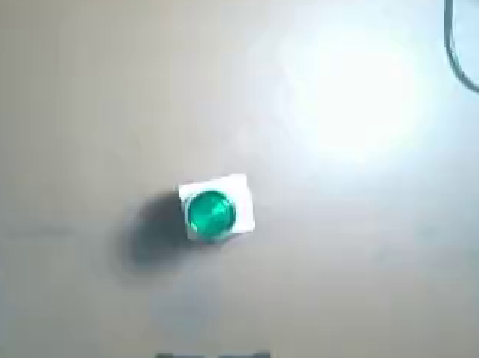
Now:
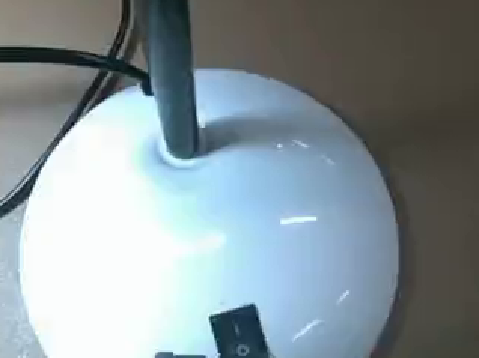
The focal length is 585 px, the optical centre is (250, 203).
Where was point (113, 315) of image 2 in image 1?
out of view
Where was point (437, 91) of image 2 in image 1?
out of view
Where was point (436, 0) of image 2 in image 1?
out of view
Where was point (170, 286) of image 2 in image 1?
out of view
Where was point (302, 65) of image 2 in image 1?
out of view
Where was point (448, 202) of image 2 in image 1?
out of view
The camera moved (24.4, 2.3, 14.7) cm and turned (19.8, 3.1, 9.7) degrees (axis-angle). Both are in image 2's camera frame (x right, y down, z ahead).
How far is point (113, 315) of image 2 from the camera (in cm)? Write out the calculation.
Match in image 1: out of view, so can't triangulate
Estimated depth ≈ 20.4 cm
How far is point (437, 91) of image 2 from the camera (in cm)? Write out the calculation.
Match in image 1: out of view, so can't triangulate
Estimated depth ≈ 24.2 cm
